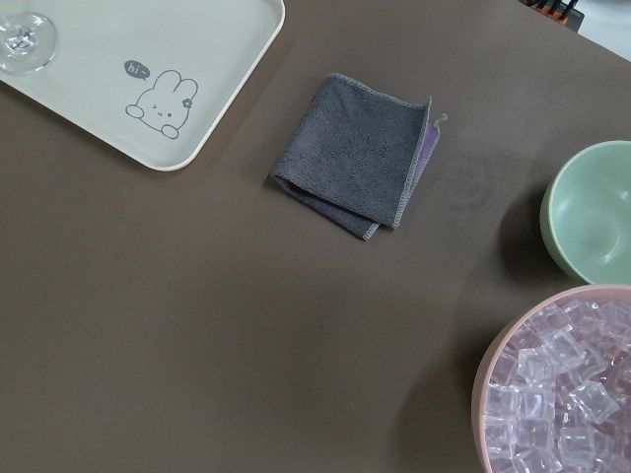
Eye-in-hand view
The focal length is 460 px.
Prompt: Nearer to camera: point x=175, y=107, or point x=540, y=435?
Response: point x=540, y=435

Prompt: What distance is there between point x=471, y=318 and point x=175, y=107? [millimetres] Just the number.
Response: 347

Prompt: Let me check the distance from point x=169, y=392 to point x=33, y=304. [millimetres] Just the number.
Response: 150

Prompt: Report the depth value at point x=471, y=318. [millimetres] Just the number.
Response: 416

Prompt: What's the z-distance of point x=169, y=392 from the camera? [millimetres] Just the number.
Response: 401

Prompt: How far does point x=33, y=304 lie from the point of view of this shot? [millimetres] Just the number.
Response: 414

